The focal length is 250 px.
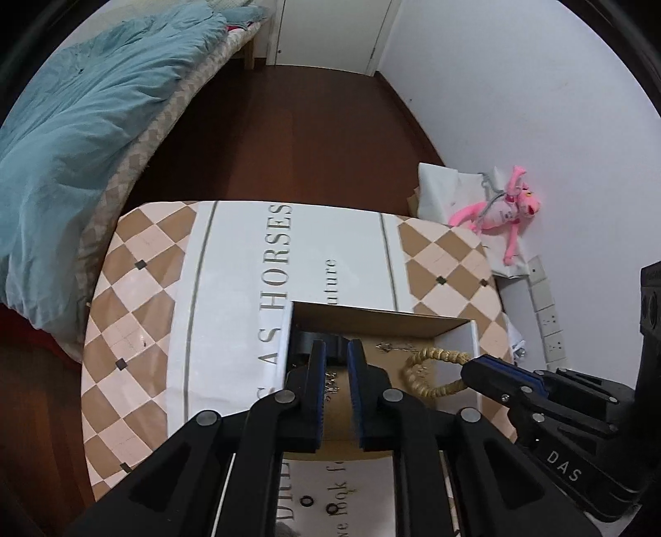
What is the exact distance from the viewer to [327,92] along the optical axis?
4.457 ft

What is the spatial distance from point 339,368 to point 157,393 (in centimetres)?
19.2

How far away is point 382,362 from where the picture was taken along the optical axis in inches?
10.04

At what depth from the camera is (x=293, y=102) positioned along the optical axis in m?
1.223

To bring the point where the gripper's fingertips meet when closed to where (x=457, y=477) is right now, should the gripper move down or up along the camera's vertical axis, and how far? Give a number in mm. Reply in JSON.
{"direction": "down", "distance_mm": 23}

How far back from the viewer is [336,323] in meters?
0.229

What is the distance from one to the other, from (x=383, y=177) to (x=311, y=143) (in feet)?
1.214

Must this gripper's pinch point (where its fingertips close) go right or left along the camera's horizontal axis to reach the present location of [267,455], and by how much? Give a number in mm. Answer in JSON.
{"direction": "left", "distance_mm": 17}

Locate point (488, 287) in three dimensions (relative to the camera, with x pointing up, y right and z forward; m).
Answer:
(-0.009, 0.237, 0.334)

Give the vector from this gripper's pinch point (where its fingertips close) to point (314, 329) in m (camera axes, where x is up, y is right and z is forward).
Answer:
(-0.012, -0.017, 0.110)

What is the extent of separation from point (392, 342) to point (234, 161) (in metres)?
0.991

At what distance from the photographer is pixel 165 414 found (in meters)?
0.185

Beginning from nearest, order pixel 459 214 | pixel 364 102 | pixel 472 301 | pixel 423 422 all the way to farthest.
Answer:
pixel 423 422
pixel 472 301
pixel 459 214
pixel 364 102

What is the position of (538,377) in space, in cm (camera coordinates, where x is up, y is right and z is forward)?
(-6.0, 12.8, 11.0)

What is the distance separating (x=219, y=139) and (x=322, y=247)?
1.047 meters

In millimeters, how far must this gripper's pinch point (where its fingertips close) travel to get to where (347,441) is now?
142

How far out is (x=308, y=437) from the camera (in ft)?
0.217

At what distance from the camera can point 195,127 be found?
0.982 meters

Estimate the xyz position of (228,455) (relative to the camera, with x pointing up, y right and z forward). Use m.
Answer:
(-0.056, -0.033, 0.063)

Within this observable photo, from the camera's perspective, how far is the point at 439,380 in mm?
250

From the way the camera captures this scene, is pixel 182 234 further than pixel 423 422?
Yes

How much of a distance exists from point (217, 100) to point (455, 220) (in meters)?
1.451

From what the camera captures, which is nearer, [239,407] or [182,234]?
[239,407]

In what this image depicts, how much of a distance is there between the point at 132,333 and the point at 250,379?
0.475 feet

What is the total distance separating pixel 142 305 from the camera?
223 millimetres

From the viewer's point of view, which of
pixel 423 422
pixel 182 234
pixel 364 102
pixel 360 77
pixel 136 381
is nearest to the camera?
pixel 423 422

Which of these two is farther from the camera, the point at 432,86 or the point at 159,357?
the point at 432,86
